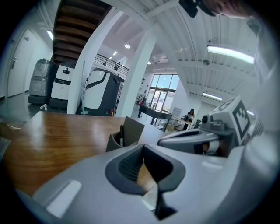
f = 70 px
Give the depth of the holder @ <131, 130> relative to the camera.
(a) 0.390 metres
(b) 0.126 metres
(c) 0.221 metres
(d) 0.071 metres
c

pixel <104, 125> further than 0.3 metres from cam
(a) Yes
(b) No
a

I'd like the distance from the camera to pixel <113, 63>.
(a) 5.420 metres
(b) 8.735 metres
a

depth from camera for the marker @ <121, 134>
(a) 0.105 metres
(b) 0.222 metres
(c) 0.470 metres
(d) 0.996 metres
b

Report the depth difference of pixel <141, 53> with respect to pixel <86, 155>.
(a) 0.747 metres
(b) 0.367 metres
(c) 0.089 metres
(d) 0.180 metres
a

